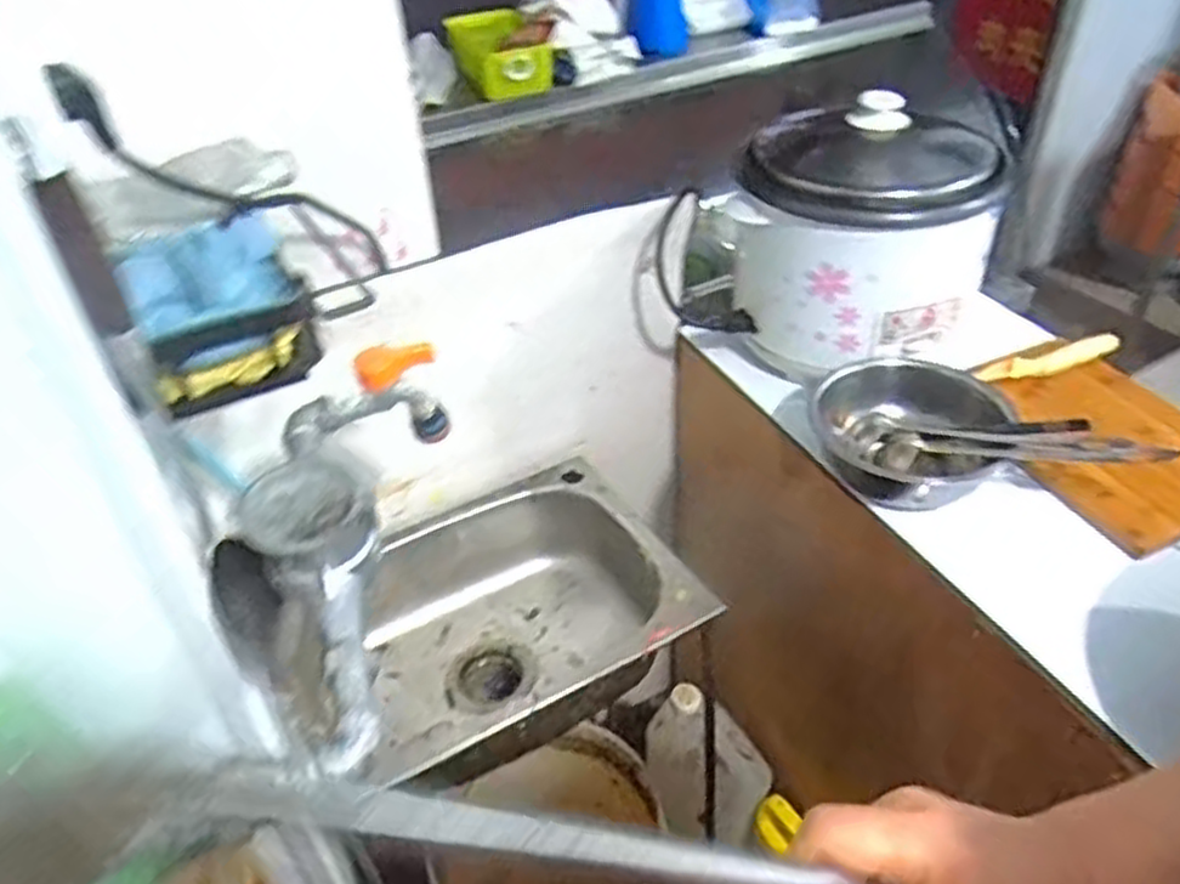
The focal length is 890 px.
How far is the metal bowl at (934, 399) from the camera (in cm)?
92.6
